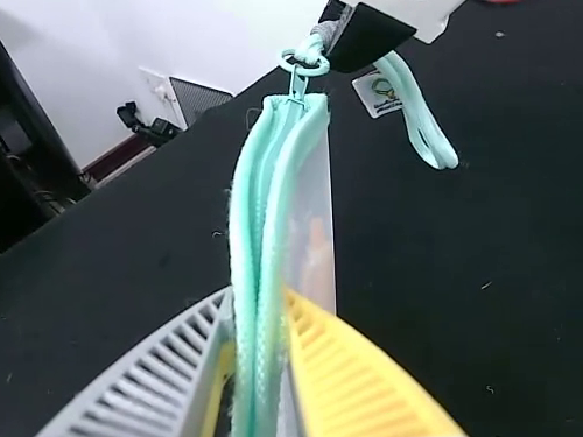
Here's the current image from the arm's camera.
Depth estimate for pixel <416, 316>, please. (Unit: cm) A rough figure will do.
Looks like 36 cm.

Who's farther from the camera here, pixel <562, 249> or the white wall at <146, 6>? Answer missing if you can't see it.
Looks like the white wall at <146, 6>.

Is the separation between pixel <113, 87> and the camera under 400 cm? True or false?
True

